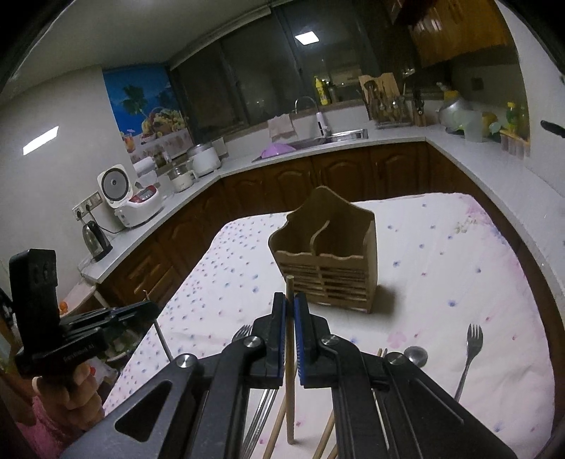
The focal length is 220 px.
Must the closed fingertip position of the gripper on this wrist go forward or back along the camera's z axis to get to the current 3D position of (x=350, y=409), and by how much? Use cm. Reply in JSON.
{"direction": "back", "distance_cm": 8.4}

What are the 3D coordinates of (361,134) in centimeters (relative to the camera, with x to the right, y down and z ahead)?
(50.0, -72.4, 127.6)

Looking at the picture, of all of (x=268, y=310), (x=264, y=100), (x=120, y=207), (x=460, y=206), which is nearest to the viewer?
(x=268, y=310)

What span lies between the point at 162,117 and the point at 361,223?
2318 millimetres

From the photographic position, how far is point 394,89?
1.113 metres

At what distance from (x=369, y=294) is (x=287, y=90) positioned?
194.5 cm

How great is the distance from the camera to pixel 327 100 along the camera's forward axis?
1.446 metres

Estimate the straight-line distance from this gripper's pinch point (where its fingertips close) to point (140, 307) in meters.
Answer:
0.147

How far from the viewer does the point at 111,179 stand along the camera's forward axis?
42.02 inches

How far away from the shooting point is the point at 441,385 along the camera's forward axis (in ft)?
0.573

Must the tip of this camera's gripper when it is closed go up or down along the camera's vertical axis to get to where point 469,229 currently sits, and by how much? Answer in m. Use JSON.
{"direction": "up", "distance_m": 0.066}

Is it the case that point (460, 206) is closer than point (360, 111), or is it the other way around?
point (460, 206)

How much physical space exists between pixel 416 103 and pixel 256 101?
55.61 inches

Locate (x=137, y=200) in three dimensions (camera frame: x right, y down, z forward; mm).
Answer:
(-860, -245, 1025)

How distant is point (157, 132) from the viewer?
5.443ft

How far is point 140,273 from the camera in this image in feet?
3.072

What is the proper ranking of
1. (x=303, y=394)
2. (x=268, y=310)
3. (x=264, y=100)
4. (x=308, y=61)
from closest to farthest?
(x=303, y=394)
(x=268, y=310)
(x=308, y=61)
(x=264, y=100)

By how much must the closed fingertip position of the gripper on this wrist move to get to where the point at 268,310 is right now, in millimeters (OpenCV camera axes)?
(-34, 87, 251)

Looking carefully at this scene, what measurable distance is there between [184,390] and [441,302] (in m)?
0.357

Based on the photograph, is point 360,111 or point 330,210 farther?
point 360,111

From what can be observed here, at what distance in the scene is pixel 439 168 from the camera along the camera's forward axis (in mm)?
830

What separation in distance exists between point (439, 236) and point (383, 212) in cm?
16.8

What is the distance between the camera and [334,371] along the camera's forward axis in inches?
2.51

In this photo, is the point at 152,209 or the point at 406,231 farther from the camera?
the point at 152,209

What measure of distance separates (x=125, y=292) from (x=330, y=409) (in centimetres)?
106.1

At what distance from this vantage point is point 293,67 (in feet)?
4.788

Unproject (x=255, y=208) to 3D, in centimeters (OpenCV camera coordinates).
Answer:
(-23.8, -25.6, 160.5)
